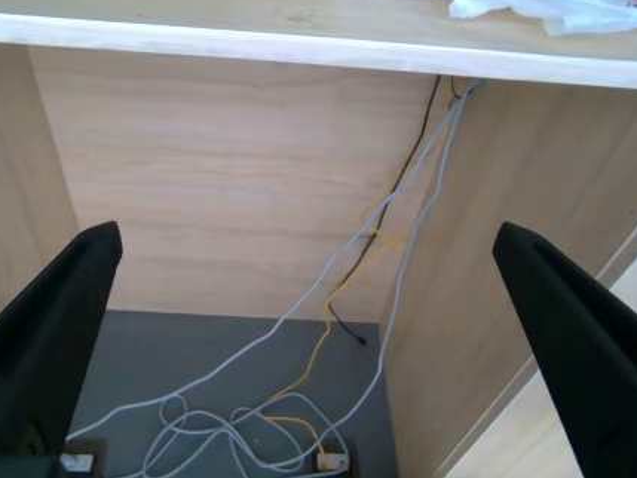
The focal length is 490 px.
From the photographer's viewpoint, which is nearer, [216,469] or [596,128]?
[596,128]

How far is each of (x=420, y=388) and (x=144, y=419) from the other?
0.629 m

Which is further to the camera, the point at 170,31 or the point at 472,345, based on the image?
the point at 472,345

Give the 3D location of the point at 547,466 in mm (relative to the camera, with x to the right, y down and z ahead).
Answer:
(372, 375, 844)

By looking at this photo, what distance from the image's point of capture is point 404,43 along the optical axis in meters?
0.285

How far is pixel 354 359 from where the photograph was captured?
1.295m

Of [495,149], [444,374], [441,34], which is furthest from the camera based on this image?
[444,374]

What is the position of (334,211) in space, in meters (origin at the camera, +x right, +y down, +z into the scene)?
(0.035, -0.053, 1.099)

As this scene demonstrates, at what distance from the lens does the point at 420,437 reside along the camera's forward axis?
3.345ft

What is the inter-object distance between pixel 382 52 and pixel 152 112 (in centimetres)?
73.3

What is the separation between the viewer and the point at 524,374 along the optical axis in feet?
2.214

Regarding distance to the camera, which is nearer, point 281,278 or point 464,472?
point 464,472

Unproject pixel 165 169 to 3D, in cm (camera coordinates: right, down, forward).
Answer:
(-31.0, -13.6, 101.0)

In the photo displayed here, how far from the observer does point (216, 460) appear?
1088 mm

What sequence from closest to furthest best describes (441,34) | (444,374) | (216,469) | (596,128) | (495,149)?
(441,34) → (596,128) → (495,149) → (444,374) → (216,469)

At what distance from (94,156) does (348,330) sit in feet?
2.498

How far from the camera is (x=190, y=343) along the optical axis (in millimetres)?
1271

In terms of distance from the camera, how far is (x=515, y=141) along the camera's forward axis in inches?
29.16

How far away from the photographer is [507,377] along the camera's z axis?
719 mm

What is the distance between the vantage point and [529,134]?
2.320ft

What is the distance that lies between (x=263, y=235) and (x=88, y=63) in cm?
49.8

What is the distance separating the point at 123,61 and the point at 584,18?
0.738 m

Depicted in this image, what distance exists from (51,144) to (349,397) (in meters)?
0.869
